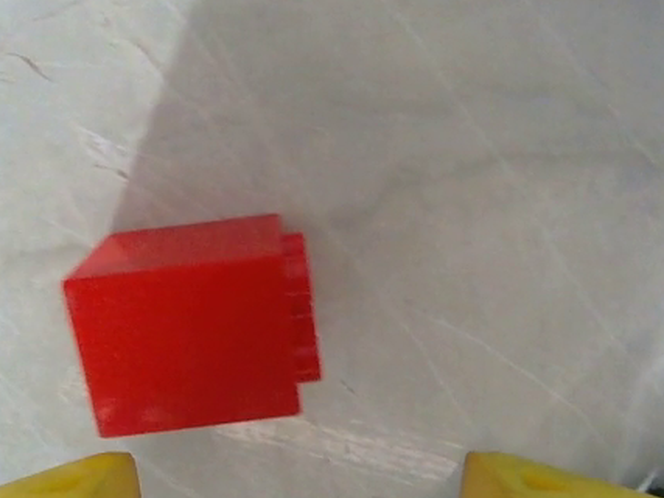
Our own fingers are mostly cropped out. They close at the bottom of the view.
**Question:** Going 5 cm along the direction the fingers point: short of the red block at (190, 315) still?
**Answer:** no

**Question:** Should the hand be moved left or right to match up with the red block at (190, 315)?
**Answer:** left

